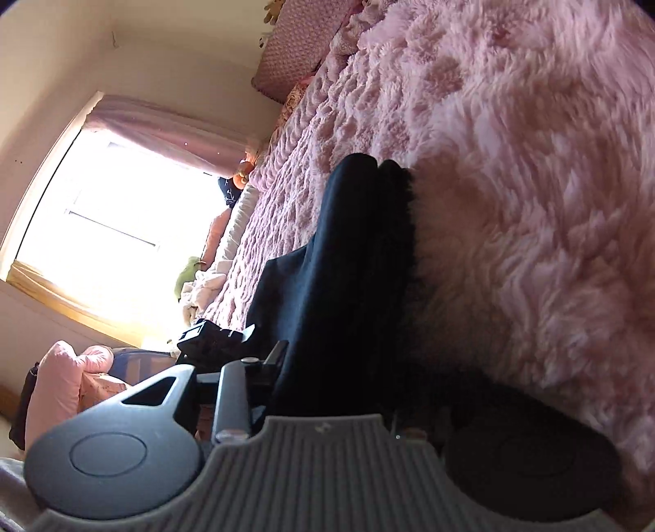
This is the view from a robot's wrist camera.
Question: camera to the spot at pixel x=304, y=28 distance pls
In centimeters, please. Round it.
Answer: 161

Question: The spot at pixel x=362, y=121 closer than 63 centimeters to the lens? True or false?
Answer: true

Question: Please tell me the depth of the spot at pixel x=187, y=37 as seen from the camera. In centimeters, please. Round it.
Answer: 198

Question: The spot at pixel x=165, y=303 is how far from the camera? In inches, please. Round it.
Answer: 93

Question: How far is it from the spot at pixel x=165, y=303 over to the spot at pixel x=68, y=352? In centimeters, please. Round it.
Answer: 144

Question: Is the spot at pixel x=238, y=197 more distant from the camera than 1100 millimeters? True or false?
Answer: true

